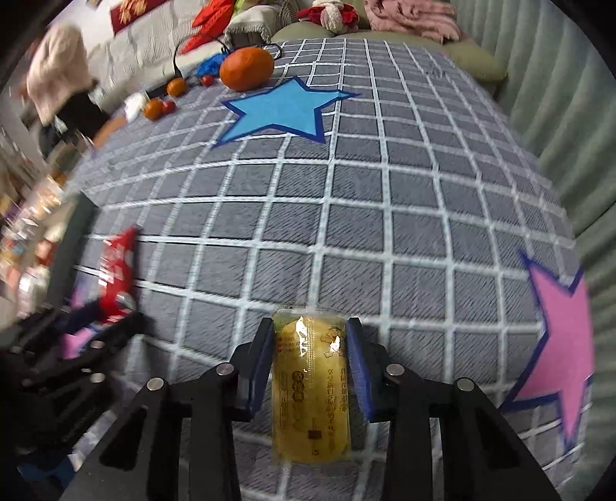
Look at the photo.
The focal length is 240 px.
1. How far apart, point to point, are the spot at 187,146 and the spot at 267,259, in inches? No need to be exact.
7 in
2. Is the spot at 435,420 nearer to the camera than the spot at 408,97, or the other way round?
the spot at 435,420
3. Need the farther of the spot at 138,377 and the spot at 212,171 from the camera.
the spot at 212,171
4. please estimate depth for the spot at 267,259
In inches, please. No need to be exact.
6 in
5. For the log: distance between the spot at 138,377 and the spot at 212,171, in inches? No need to be exact.
7 in
6. 4 in — is the spot at 187,146 closer than that to the camera? True or false?
false
